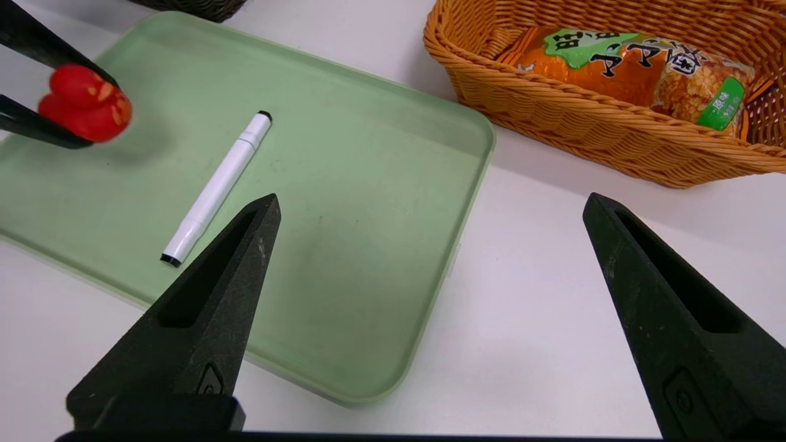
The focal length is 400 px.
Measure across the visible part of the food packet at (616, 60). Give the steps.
Actual span ≈ 20.0 cm
Edge pixels: (524, 32), (744, 101)
Span in pixels = sqrt((744 - 524)^2 + (101 - 32)^2) = 231 px
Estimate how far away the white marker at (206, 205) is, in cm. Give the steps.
Actual span ≈ 15.0 cm
Edge pixels: (168, 263), (268, 113)
Span in pixels = sqrt((268 - 168)^2 + (263 - 113)^2) = 180 px
Distance = focal length * actual span / span in pixels = 400 * 15.0 / 180 = 33.3 cm
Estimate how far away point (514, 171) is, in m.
0.352
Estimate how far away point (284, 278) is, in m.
0.297
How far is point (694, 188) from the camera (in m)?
0.351
